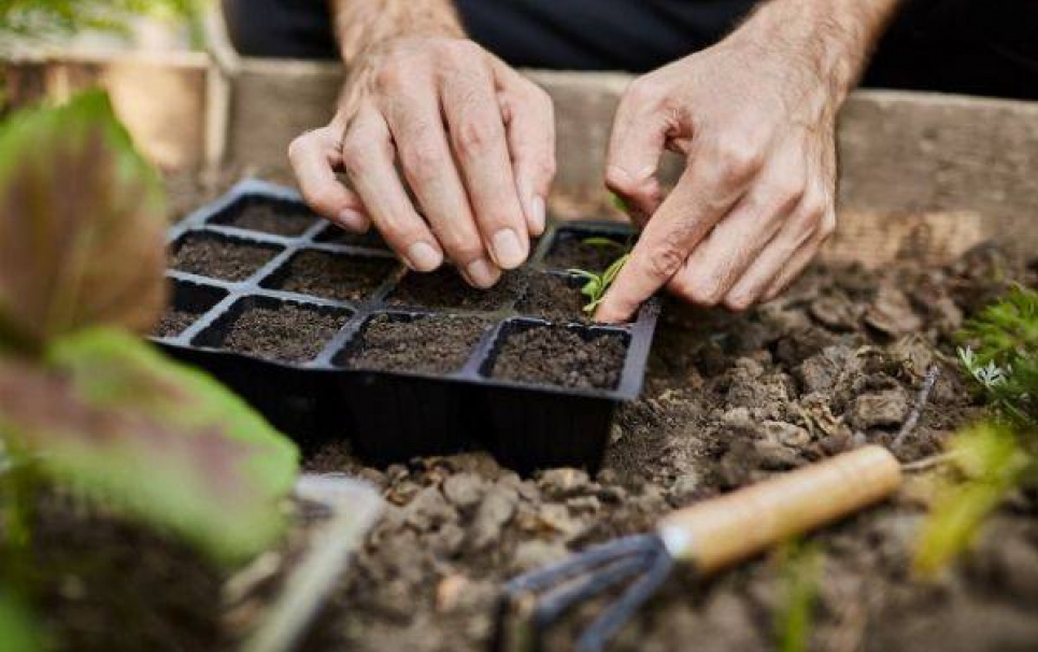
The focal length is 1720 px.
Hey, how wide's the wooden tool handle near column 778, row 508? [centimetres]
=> About 2.2 centimetres.
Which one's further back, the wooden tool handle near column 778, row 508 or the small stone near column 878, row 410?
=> The small stone is further.
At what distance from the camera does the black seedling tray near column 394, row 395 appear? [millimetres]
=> Around 740 millimetres.
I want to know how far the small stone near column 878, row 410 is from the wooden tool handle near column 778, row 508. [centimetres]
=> ~15.4 centimetres
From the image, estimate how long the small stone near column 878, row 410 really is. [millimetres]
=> around 28 millimetres
